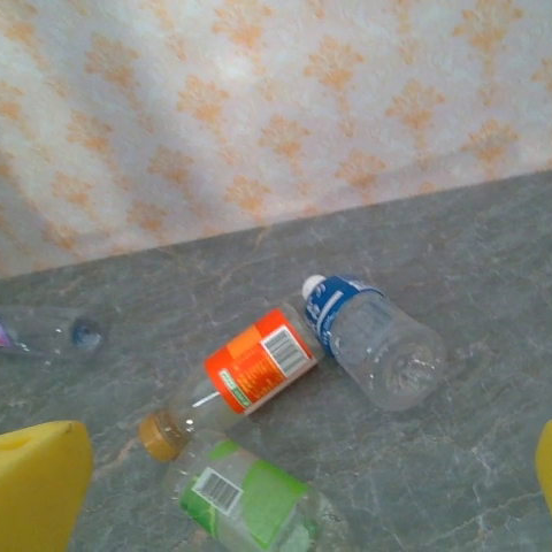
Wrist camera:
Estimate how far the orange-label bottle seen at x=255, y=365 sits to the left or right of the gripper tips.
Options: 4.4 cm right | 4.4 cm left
4.4 cm left
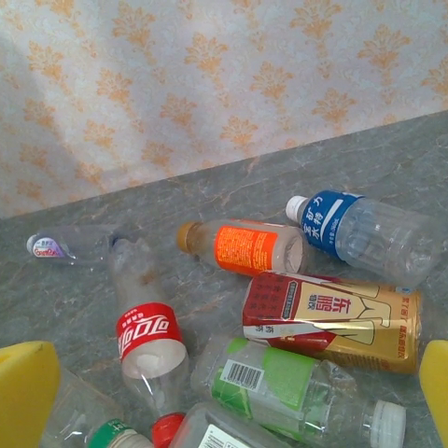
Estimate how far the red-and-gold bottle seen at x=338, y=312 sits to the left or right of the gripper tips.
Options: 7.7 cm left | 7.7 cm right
7.7 cm right
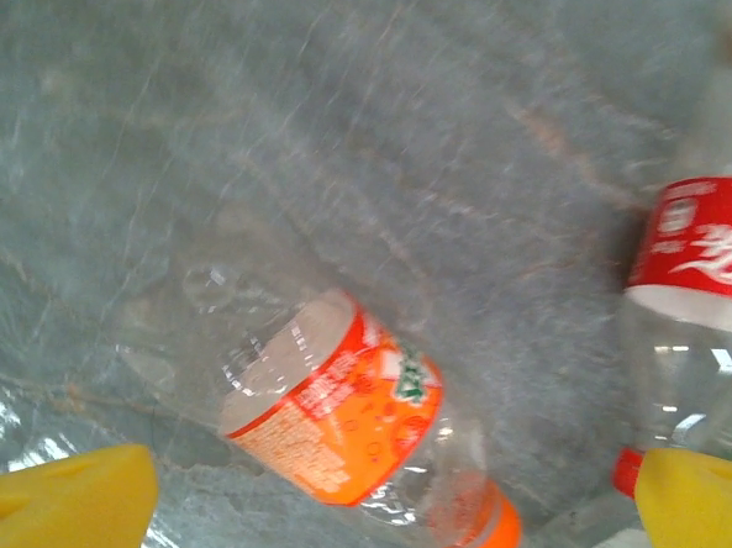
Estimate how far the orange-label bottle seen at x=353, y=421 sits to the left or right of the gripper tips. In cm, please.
1.2 cm left
